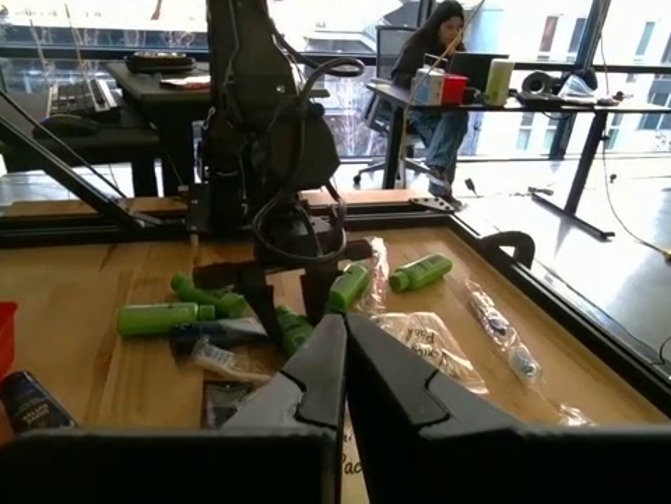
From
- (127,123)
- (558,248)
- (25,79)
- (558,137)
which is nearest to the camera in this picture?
(127,123)

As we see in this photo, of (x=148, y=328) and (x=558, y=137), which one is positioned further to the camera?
(x=558, y=137)

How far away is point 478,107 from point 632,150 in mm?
3276

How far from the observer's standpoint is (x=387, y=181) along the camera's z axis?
287.3 centimetres

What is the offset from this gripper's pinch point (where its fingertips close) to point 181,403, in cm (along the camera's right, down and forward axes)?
(-13.9, 11.5, 27.7)

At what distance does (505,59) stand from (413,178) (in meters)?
1.09

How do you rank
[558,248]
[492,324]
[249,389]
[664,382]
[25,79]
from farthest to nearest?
[25,79], [558,248], [492,324], [664,382], [249,389]

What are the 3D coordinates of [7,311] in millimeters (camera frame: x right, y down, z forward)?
(-301, 55, 393)

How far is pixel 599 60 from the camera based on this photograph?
3.90 m

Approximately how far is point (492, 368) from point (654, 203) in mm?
3968

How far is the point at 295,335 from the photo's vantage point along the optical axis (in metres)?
0.45

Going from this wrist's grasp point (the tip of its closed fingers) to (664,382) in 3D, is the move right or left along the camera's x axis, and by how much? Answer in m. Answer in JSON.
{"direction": "right", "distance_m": 0.305}

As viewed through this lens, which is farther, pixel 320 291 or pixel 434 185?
pixel 434 185

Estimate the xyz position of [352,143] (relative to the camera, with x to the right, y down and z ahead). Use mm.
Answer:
(133, -860, 3601)

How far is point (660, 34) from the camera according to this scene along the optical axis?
404.0cm

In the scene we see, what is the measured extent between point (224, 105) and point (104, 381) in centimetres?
28.5

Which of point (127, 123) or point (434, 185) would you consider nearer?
point (127, 123)

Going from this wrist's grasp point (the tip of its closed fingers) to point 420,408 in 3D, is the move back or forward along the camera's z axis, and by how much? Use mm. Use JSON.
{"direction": "back", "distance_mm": 46}

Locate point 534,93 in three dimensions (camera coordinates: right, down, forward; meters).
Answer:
(1.145, -0.916, 2.665)

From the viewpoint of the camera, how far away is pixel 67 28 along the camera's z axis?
2.95 m

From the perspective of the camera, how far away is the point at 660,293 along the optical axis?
239.5cm

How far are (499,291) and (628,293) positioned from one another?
2187mm

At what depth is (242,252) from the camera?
642 mm

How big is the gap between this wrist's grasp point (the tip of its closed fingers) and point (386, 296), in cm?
46.2

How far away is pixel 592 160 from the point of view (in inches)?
122.72

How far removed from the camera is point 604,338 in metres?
0.50

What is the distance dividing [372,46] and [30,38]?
7.954 ft
